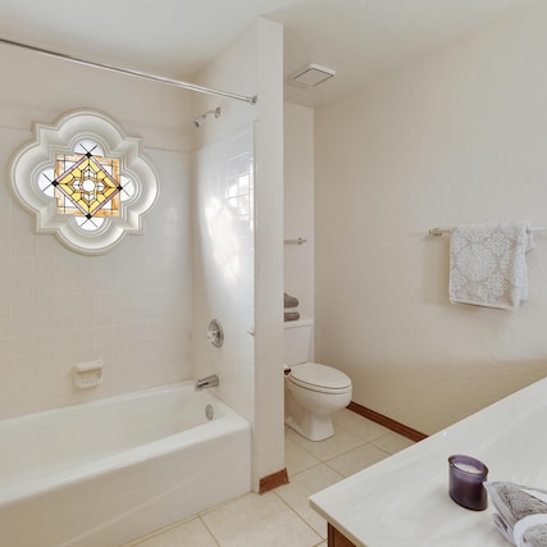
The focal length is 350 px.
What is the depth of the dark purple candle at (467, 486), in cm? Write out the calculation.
Edges: (468, 455), (468, 510)
Actual size: about 10.7 cm
Size in pixels = 510 - 455 = 55 px
Distance from the camera = focal length * actual size / size in pixels = 350 * 10.7 / 55 = 68.1 cm
